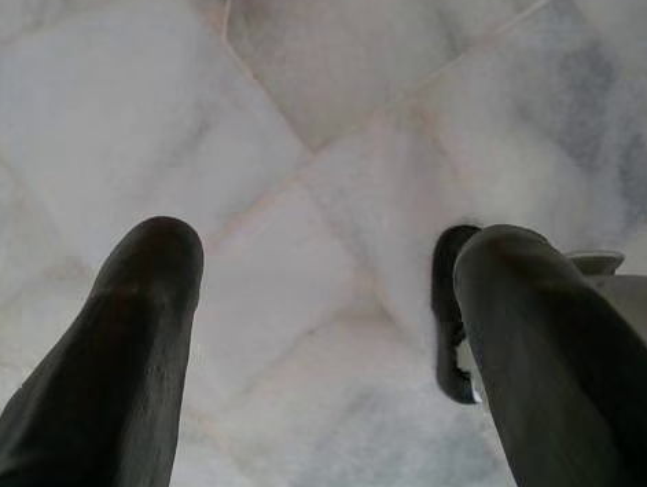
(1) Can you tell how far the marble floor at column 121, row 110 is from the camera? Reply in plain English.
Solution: Somewhere near 63.1cm.
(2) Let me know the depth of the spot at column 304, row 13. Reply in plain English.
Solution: It's about 62.7cm away.
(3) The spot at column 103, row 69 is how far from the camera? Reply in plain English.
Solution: The camera is 62.9cm from the spot at column 103, row 69.
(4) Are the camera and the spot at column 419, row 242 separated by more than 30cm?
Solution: yes
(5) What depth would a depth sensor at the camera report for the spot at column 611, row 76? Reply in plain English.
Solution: Depth: 63.5cm.
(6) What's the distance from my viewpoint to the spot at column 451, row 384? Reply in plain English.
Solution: The depth is 62.5cm.
